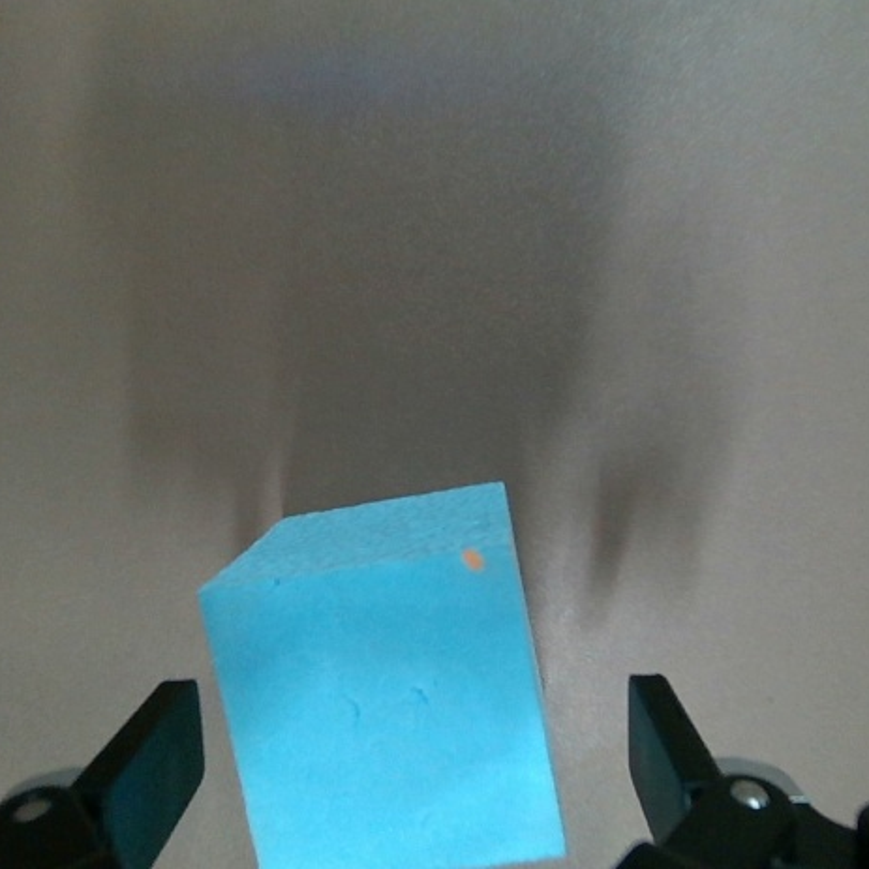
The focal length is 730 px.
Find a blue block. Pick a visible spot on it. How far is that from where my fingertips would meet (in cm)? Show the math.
Where the fingertips would meet: pixel (416, 686), depth ≈ 16.4 cm
Blue block: pixel (374, 652), depth ≈ 12.9 cm
Forward = object depth − fingertip depth = 12.9 − 16.4 = -3.5 cm
Right of the fingertips ≈ -0.5 cm
Down from the fingertips ≈ -1.9 cm
Total distance = √(forward² + right² + down²) = √((-3.5)² + (-0.5)² + (-1.9)²) = 4.0 cm
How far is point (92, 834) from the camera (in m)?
0.096
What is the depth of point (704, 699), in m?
0.190
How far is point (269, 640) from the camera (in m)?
0.129
